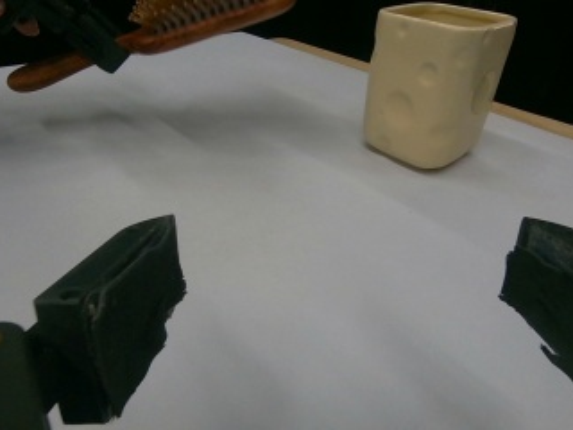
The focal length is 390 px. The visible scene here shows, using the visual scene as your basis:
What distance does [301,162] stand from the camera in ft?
1.067

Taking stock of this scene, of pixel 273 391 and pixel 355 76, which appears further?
pixel 355 76

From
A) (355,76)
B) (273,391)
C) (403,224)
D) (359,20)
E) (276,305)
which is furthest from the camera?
(359,20)

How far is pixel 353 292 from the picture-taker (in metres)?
0.211

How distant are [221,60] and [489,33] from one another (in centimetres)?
38.9

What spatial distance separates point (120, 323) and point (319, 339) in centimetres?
13.4

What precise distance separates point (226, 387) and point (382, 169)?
0.704 ft

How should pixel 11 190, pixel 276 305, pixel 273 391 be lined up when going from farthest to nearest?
pixel 11 190 → pixel 276 305 → pixel 273 391

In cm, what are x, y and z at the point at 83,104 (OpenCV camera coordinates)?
(-21.1, -11.5, 41.3)

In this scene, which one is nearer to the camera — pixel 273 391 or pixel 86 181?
pixel 273 391

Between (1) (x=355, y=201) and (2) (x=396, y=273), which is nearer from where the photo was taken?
(2) (x=396, y=273)

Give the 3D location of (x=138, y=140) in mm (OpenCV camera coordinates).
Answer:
(-131, -66, 352)

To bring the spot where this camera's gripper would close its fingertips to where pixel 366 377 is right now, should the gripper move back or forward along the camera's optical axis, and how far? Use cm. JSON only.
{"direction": "forward", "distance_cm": 6.0}

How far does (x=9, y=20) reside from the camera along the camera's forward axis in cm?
27.5

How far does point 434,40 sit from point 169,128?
0.796 ft

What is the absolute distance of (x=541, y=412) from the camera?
6.23 inches

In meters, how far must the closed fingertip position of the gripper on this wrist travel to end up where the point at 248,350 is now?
0.097

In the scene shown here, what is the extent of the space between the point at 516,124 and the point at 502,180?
5.16 inches

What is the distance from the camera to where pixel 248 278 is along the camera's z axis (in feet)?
0.718

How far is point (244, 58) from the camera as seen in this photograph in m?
0.559

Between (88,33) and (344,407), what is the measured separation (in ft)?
0.992

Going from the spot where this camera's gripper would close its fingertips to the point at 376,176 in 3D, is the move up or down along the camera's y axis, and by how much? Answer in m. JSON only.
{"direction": "up", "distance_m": 0.037}

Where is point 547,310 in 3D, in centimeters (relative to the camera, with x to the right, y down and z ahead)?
(5.4, 2.0, 7.8)

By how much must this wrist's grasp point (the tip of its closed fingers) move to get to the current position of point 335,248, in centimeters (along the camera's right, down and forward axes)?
(1.7, 1.4, 12.8)

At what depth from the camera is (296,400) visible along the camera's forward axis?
164 millimetres

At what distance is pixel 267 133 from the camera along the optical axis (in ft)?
1.205

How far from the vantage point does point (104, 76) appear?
19.25 inches
